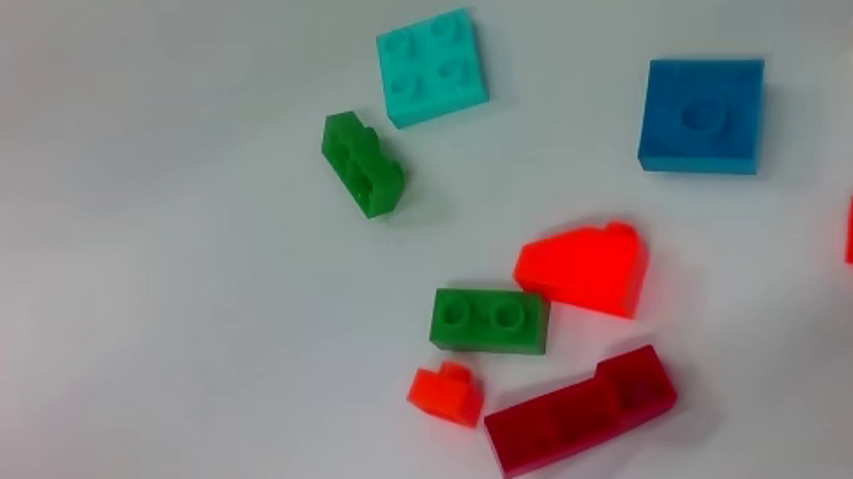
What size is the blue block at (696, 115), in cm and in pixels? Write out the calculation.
Actual span ≈ 3.2 cm
Edge pixels: (645, 114), (761, 117)
Span in the image = √((761 - 645)² + (117 - 114)²) = 116 px
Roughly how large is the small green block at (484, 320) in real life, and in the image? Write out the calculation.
Actual span ≈ 3.2 cm
Edge pixels: (434, 318), (547, 323)
Span in the image = √((547 - 434)² + (323 - 318)²) = 113 px
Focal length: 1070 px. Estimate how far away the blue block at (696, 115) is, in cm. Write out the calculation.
Depth = focal length · actual span / span in the image = 1070 · 3.2 / 116 = 29.5 cm
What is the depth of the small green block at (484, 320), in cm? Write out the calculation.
Depth = focal length · actual span / span in the image = 1070 · 3.2 / 113 = 30.3 cm
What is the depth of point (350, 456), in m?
0.304
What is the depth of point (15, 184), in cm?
38.7
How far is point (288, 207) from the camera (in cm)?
34.5
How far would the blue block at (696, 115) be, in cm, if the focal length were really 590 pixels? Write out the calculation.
Depth = focal length · actual span / span in the image = 590 · 3.2 / 116 = 16.3 cm
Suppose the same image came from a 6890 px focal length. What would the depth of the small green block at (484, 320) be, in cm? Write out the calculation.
Depth = focal length · actual span / span in the image = 6890 · 3.2 / 113 = 195.1 cm
